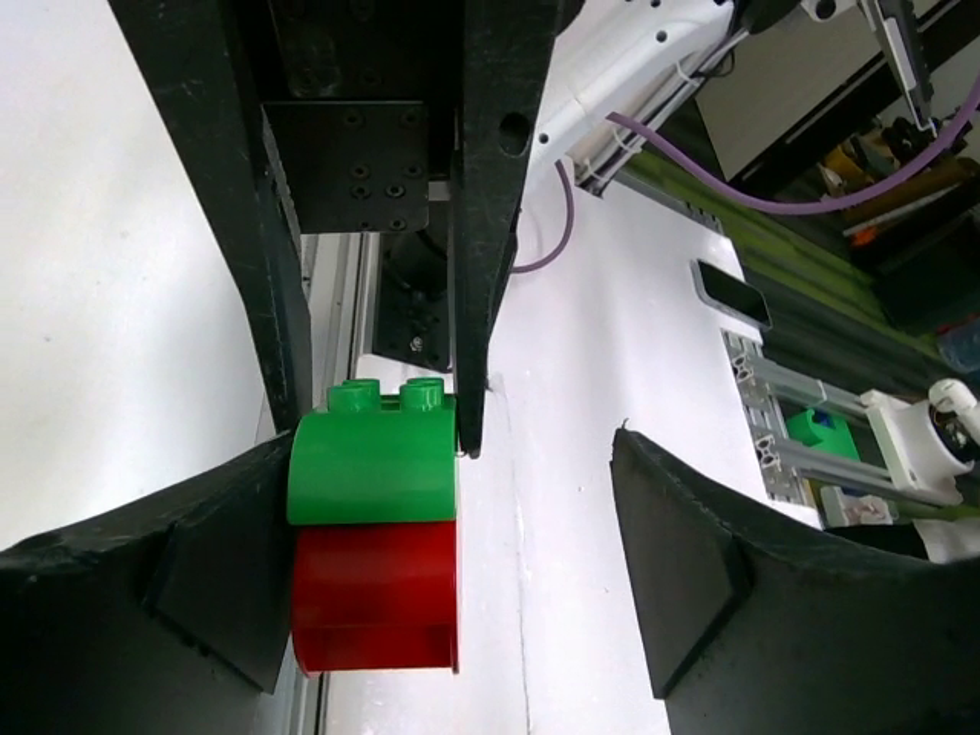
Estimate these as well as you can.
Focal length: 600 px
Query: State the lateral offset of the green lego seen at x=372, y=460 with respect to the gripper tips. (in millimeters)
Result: Left: 16 mm
